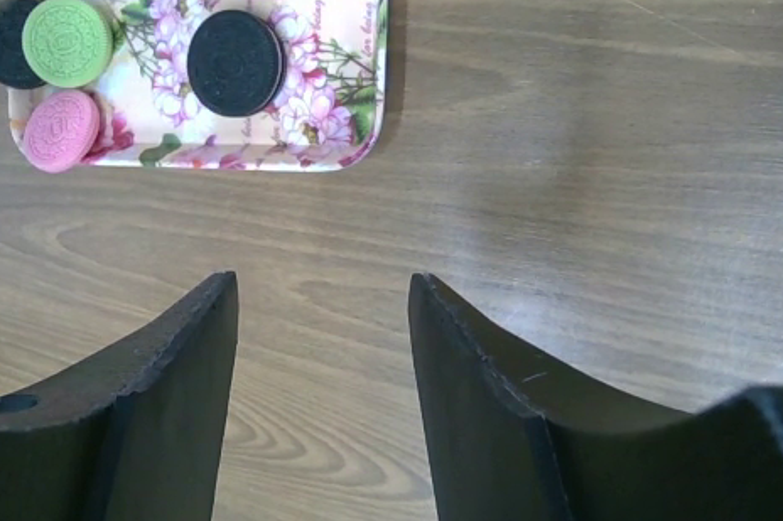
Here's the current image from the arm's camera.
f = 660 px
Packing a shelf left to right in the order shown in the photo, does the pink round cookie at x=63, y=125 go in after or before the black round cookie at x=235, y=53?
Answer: before
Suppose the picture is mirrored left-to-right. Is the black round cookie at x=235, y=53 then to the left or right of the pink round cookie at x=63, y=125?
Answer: left
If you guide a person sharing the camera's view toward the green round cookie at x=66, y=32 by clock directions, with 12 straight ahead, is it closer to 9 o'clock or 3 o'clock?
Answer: 9 o'clock
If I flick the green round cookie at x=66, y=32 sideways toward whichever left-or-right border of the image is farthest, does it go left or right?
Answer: right
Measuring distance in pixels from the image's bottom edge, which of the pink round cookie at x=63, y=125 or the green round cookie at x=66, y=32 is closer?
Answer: the pink round cookie
